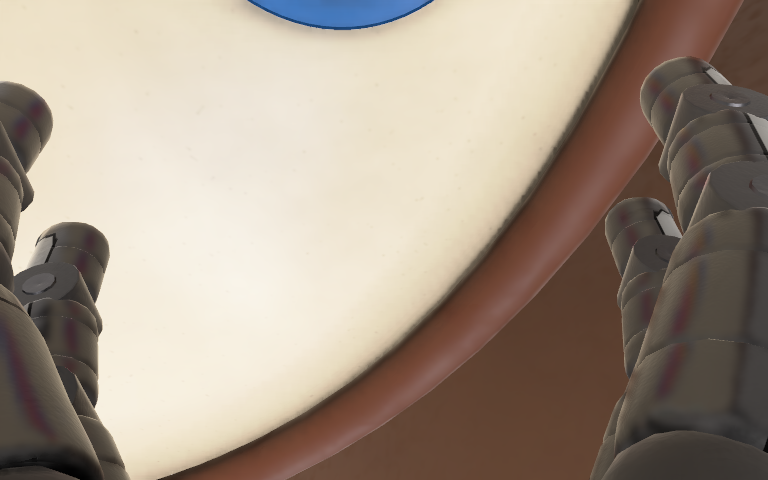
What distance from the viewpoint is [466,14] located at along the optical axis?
0.224 m

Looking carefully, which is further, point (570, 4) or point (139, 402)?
point (139, 402)

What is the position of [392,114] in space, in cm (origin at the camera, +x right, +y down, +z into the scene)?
(0.4, -5.7, 24.8)

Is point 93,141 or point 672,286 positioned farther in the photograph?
point 93,141

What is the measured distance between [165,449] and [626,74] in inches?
14.97

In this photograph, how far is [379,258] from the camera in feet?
0.983

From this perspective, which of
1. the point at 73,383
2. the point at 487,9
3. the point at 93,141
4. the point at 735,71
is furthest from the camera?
the point at 735,71

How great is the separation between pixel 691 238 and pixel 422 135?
0.190m

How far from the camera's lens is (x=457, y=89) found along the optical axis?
24.3 cm

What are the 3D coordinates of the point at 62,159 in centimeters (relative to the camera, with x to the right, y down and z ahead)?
(-14.8, -3.7, 25.3)

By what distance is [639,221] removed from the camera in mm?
137

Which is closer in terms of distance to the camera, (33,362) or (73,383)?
(33,362)

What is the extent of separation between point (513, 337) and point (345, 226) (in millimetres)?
603

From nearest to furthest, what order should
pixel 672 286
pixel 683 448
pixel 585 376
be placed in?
pixel 683 448
pixel 672 286
pixel 585 376

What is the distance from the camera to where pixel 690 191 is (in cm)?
8.7

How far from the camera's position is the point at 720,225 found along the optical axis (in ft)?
0.233

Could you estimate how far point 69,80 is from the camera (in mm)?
231

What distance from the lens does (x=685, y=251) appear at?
0.072m

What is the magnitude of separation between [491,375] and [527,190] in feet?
1.933

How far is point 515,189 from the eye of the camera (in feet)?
0.908

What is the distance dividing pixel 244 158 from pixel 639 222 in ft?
0.593

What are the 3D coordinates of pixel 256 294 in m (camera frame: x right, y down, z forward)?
(-0.072, 0.031, 0.311)
